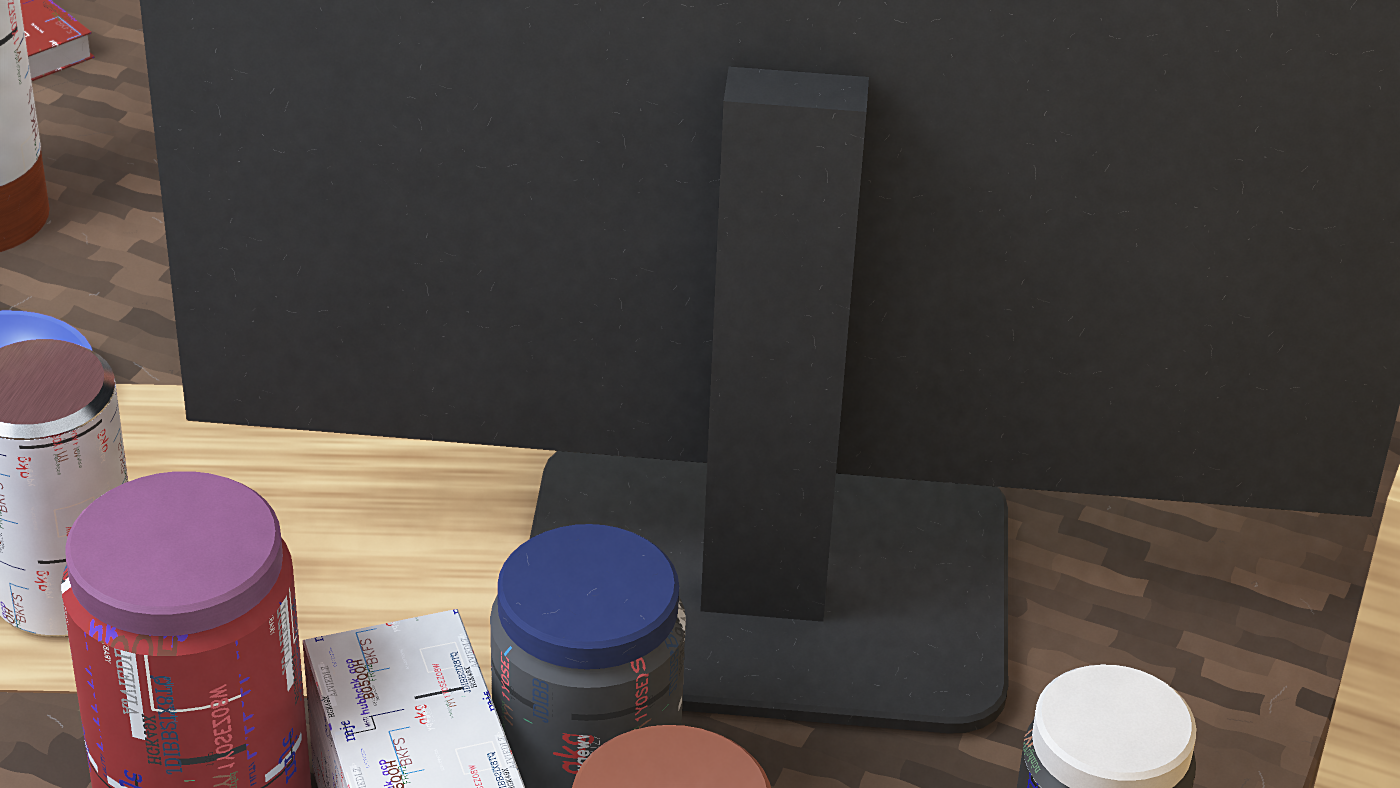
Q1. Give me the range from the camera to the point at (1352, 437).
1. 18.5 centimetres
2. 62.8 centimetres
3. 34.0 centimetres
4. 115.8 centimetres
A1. 4

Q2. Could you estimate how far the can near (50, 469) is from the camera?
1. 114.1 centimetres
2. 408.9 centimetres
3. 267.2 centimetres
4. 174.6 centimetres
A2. 1

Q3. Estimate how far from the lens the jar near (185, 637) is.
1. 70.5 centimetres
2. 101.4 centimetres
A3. 2

